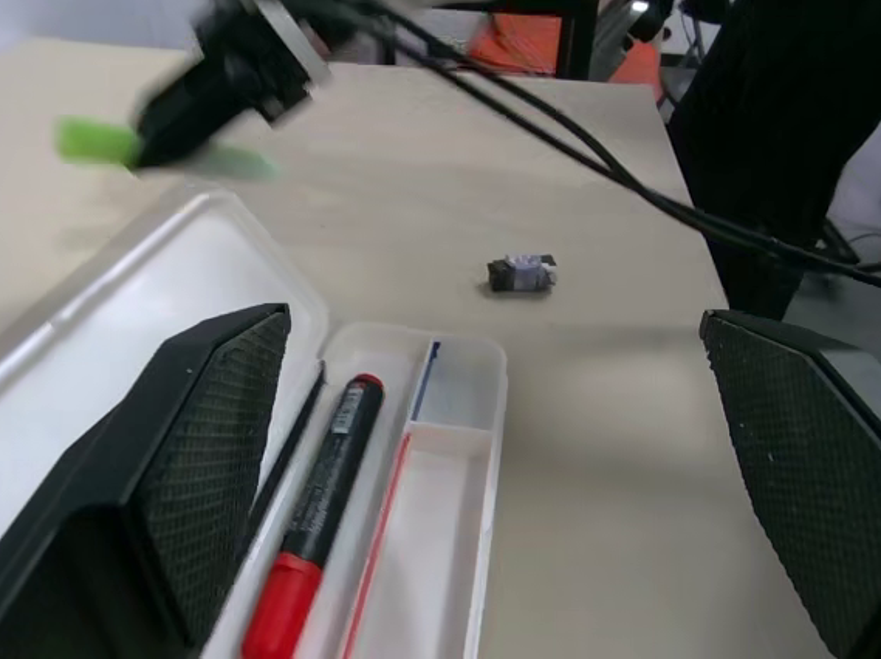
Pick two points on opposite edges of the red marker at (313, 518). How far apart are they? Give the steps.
Actual size ~ 1.7 cm
Edge pixels: (294, 512), (338, 528)
Size in pixels = sqrt((338 - 294)**2 + (528 - 512)**2) = 47 px
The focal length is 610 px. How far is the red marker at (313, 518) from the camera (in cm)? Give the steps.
Distance from the camera = focal length * actual size / size in pixels = 610 * 1.7 / 47 = 22.1 cm
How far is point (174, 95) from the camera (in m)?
0.289
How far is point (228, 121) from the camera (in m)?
0.294
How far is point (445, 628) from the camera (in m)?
0.207
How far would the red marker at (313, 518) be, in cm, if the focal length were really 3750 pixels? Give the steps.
Distance from the camera = focal length * actual size / size in pixels = 3750 * 1.7 / 47 = 135.6 cm
